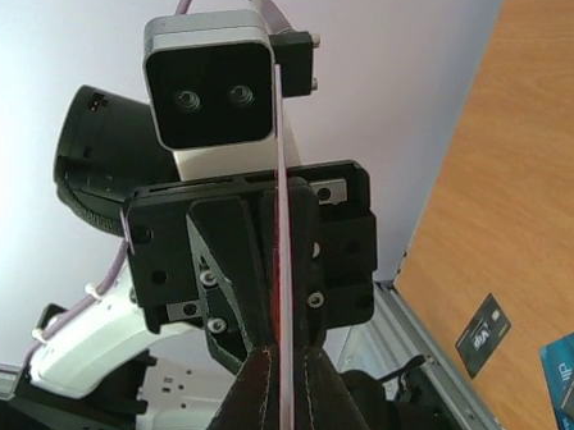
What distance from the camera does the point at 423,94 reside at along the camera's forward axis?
77.3cm

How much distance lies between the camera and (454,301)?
0.630 meters

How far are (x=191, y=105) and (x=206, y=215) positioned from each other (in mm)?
38

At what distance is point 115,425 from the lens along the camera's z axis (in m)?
0.471

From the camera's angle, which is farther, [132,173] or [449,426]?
[449,426]

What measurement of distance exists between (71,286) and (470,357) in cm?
58.6

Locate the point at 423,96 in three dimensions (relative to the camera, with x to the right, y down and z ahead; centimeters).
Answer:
(21.1, -18.4, 77.4)

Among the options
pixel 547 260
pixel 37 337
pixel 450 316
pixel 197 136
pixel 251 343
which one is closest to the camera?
pixel 251 343

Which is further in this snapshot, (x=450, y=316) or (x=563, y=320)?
(x=450, y=316)

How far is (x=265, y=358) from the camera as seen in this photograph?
0.085m

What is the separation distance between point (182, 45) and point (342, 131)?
64.0 cm

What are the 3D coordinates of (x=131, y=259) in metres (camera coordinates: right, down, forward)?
(-0.061, 0.017, 0.196)

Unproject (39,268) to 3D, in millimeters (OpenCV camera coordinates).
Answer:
(-379, 81, 768)

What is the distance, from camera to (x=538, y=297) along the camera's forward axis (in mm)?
497

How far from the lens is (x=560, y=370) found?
453 mm

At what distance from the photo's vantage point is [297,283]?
0.155 metres

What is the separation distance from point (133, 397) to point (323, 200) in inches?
14.62

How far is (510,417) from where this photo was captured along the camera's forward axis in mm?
498

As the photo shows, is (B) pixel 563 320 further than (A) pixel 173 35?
Yes

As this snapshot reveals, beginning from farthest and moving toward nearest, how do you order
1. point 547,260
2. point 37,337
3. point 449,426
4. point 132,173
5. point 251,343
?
point 449,426 > point 547,260 > point 37,337 > point 132,173 > point 251,343

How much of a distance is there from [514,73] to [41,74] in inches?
24.42

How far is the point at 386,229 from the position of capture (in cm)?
84.6

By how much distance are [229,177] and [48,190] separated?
621mm
